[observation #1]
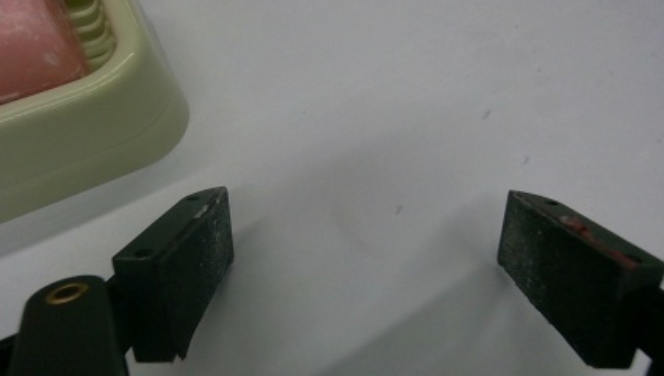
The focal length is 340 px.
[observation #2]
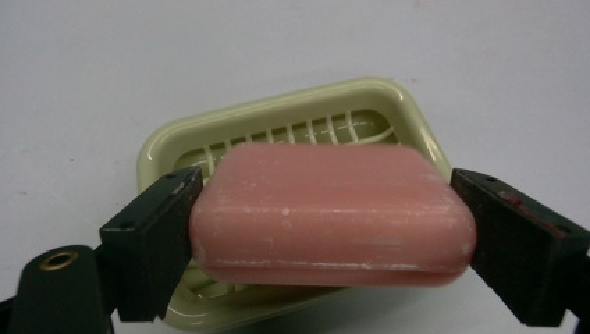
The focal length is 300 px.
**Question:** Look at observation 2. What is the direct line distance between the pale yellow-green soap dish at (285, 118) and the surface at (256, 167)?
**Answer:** 5.2 centimeters

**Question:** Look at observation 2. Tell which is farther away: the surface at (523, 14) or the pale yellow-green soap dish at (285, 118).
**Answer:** the surface at (523, 14)

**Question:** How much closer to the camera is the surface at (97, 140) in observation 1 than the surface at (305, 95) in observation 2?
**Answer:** 3.8 centimeters

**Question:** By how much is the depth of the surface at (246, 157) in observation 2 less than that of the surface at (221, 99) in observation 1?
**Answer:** 2.9 centimeters

